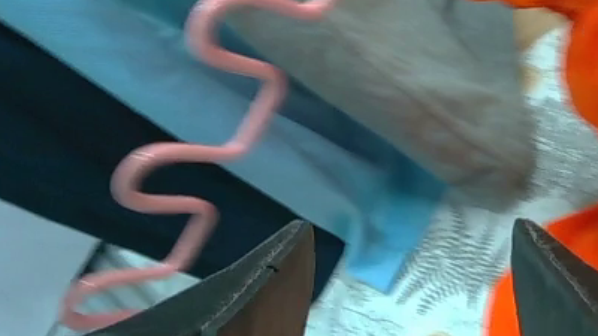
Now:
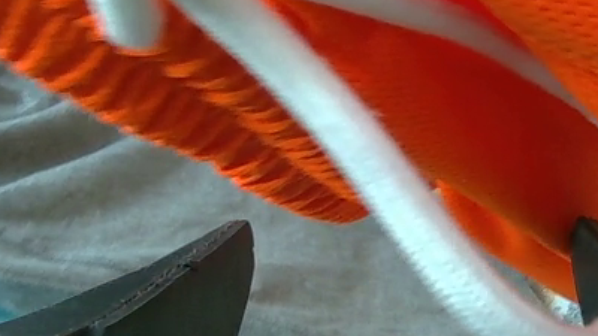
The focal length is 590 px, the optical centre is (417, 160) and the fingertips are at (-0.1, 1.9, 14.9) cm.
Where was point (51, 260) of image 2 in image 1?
out of view
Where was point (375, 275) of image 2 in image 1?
[395, 2]
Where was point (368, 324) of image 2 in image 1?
[382, 45]
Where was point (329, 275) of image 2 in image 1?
out of view
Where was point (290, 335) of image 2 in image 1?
[326, 30]
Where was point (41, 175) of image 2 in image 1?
out of view
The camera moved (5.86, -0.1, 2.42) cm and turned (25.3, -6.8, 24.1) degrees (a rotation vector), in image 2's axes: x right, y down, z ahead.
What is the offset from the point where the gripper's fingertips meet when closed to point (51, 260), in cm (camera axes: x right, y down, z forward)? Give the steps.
In image 1: out of view, so can't triangulate
Depth by eye ≈ 26.1 cm
Right of the camera ≈ -16.4 cm
Down from the camera ≈ 4.5 cm
From the fingertips = (right, down, depth) − fingertips = (-16.4, 4.5, 26.1) − (-0.1, 1.9, 14.9) = (-16.3, 2.6, 11.2) cm
Between the fingers? no
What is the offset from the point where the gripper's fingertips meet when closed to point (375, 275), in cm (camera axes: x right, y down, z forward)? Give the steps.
In image 1: (395, 2)
Lens distortion: small
Without the rotation = (395, 2) rotated by (-25.3, 6.8, -24.1) degrees = (457, 268)
Shift in x = 457 − 375 = 82 px
Pixels from centre = 457 − 417 = 40 px
Depth = (focal length × move right − pixels from centre × move ahead) ÷ shift = (590 × 5.86 − 40 × 2.42) ÷ 82 = (3457.4 − 96.8) ÷ 82 = 3360.6 ÷ 82 = 41.0 cm
Right of the camera = (x − centre x) × depth ÷ focal length = (375 − 417) × 41.0 ÷ 590 = -2.9 cm
Down from the camera = (y − centre y) × depth ÷ focal length = (275 − 160) × 41.0 ÷ 590 = 8.0 cm
From the fingertips = (right, down, depth) − fingertips = (-2.9, 8.0, 41.0) − (-0.1, 1.9, 14.9) = (-2.8, 6.1, 26.1) cm
Between the fingers? no
